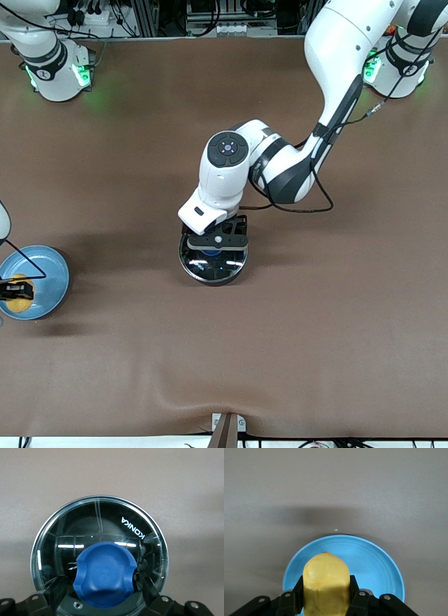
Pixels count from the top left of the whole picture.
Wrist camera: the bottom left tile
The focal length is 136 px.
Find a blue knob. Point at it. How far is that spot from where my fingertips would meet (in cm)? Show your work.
Where the fingertips would meet: pixel (104, 584), depth ≈ 16.4 cm
Blue knob: pixel (105, 577), depth ≈ 12.5 cm
Forward = object depth - fingertip depth = 12.5 - 16.4 = -3.9 cm
Right of the fingertips ≈ 0.3 cm
Down from the fingertips ≈ -2.2 cm
Straight-line distance = √(forward² + right² + down²) = √((-3.9)² + 0.3² + (-2.2)²) = 4.5 cm
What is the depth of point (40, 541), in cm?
16.4
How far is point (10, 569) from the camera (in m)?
0.236
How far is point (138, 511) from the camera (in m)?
0.185
